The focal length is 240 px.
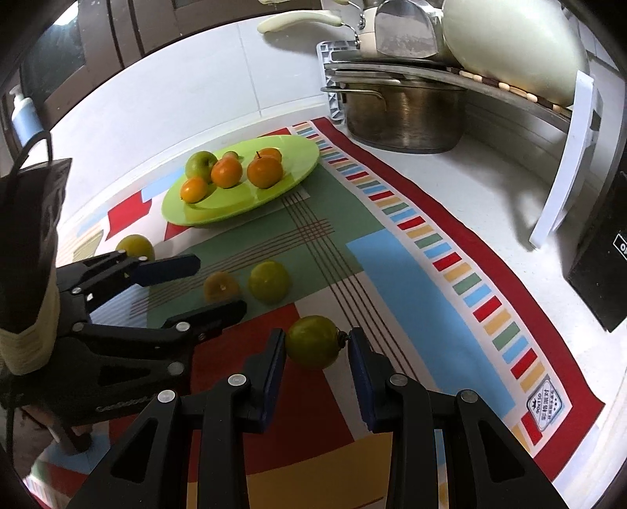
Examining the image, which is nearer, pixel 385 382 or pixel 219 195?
pixel 385 382

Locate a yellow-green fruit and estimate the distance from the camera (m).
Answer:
(269, 281), 0.156 m

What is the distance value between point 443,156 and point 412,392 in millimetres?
323

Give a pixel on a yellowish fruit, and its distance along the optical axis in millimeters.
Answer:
(220, 285), 156 millimeters

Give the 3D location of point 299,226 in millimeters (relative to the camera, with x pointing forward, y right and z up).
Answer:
(216, -16, 39)

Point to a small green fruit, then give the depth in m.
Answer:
[312,341], 0.107 m

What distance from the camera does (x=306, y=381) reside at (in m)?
0.130

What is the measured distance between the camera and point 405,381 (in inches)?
2.85

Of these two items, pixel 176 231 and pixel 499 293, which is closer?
pixel 499 293

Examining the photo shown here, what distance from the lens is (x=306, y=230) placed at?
0.212 metres

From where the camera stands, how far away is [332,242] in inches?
7.76

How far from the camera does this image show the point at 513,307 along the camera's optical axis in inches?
5.17

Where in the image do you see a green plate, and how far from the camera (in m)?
(298, 176), 0.241 m

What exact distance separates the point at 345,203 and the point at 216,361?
0.180 m

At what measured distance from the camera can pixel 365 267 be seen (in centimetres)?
17.6

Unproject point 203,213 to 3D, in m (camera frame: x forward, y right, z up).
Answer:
(0.239, -0.125, 0.061)

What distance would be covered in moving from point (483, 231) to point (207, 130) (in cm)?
43.4

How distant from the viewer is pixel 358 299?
0.523 ft

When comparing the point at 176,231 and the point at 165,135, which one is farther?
the point at 165,135

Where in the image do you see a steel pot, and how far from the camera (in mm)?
[403,113], 245 mm

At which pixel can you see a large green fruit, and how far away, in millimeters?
(134,246), 183 millimeters

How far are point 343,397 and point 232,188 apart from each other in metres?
0.262

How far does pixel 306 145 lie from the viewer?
29.7 centimetres
